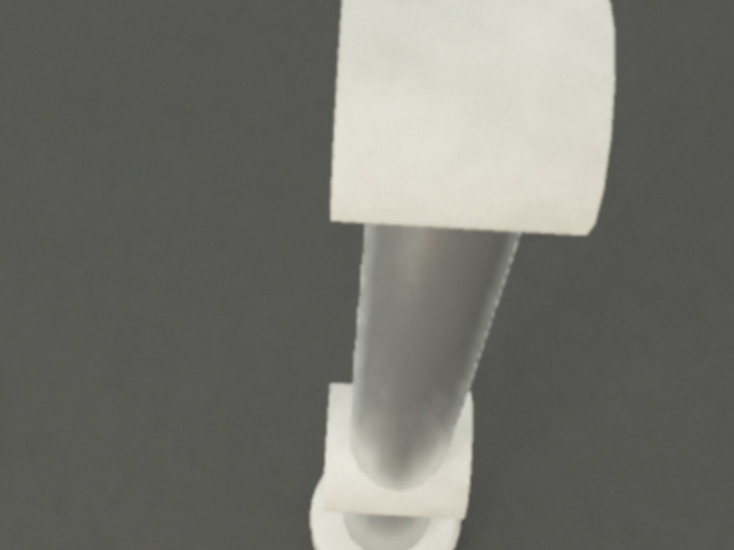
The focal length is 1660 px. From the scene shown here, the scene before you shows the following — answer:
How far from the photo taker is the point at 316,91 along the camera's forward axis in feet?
4.609

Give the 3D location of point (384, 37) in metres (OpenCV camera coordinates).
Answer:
(0.006, -0.079, 0.555)

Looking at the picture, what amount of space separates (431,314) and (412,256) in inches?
2.51

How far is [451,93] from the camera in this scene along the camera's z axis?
0.551 meters

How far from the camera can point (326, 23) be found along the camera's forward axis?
1.433m

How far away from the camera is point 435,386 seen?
2.692ft

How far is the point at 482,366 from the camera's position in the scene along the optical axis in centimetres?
130.9

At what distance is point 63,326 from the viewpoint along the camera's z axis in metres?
1.311

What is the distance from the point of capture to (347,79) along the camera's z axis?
55.0 cm

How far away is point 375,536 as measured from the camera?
116.5cm

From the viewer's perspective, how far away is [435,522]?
1.220 metres

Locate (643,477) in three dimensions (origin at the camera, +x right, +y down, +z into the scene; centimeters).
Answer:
(21.3, 15.6, 127.6)

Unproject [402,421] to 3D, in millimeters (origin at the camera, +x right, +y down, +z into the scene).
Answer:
(19, 78, 886)
